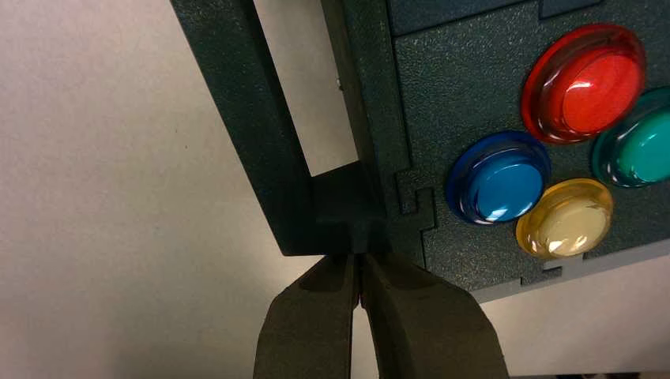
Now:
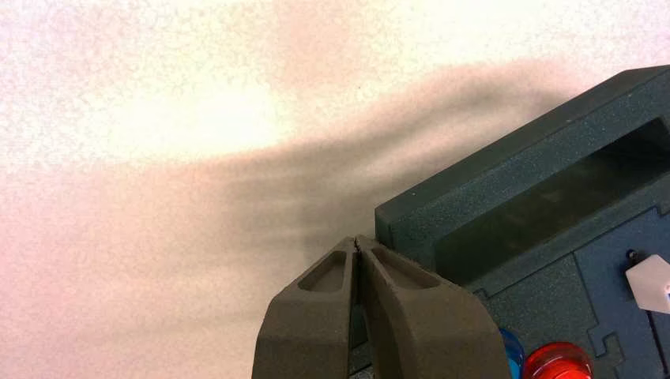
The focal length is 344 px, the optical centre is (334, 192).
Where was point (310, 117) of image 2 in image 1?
out of view
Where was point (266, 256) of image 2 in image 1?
out of view
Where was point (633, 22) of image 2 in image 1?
out of view
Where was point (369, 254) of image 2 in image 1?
on the gripper
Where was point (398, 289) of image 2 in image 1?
on the gripper
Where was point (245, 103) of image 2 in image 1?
out of view
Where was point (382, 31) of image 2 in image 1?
out of view
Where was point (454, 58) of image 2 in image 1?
out of view
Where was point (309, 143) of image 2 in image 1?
out of view
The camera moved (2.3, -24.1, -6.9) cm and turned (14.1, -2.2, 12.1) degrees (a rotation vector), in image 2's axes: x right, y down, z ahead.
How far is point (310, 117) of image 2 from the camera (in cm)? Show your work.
In image 1: out of view, so can't triangulate
Estimated depth ≈ 18.2 cm
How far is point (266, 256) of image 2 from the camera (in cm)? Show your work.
In image 1: out of view, so can't triangulate
Estimated depth ≈ 19.7 cm
